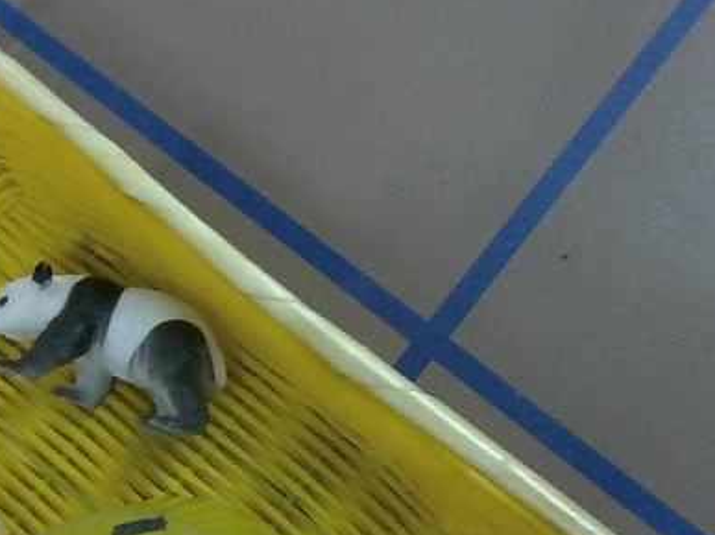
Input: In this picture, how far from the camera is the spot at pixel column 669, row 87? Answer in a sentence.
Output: The range from the camera to the spot at pixel column 669, row 87 is 32.8 centimetres.
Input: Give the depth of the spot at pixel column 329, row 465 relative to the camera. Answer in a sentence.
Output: From the lens, the spot at pixel column 329, row 465 is about 30.4 centimetres away.
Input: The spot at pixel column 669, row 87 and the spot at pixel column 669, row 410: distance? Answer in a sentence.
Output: Between the spot at pixel column 669, row 87 and the spot at pixel column 669, row 410, the distance is 12.6 centimetres.
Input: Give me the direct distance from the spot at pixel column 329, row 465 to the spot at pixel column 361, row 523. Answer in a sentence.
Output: The segment joining the spot at pixel column 329, row 465 and the spot at pixel column 361, row 523 has a length of 2.3 centimetres.
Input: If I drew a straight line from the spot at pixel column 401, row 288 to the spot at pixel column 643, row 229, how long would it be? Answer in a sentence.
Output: The estimated distance from the spot at pixel column 643, row 229 to the spot at pixel column 401, row 288 is 9.6 centimetres.
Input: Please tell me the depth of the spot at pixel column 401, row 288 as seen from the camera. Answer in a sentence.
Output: Looking through the camera, the spot at pixel column 401, row 288 is about 32.4 centimetres away.
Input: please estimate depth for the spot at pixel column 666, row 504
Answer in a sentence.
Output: The distance between the lens and the spot at pixel column 666, row 504 is 30.2 centimetres.
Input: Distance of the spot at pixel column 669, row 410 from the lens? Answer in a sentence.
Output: The distance from the camera to the spot at pixel column 669, row 410 is 30.8 centimetres.
